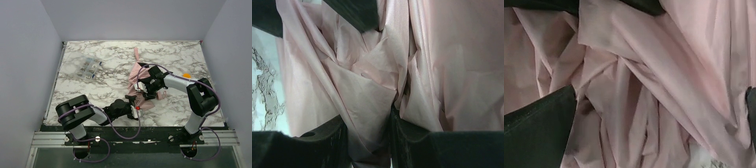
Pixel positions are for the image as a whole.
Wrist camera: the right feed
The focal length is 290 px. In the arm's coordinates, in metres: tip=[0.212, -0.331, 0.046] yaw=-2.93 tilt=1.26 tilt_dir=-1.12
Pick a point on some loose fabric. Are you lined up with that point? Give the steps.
Loose fabric: at (656, 99)
Going straight down, the gripper lands at: (660, 95)
Offset right in the image ≈ -0.009 m
Offset up in the image ≈ 0.000 m
Image right, in the arm's axes = (cos(yaw), sin(yaw)) = (cos(-2.93), sin(-2.93)) = (-0.978, -0.210)
Image up, in the arm's axes = (-sin(yaw), cos(yaw)) = (0.210, -0.978)
Move = offset right · image right + offset up · image up = -0.009 · (-0.978, -0.210) + 0.000 · (0.210, -0.978) = (0.009, 0.002) m
Goal = tip + move = (0.212, -0.331) + (0.009, 0.002) = (0.221, -0.329) m
Length of the move = √(0.009² + 0.002²) = 0.009 m
Lined up (within 0.02 m)? 0.009 < 0.02, so yes
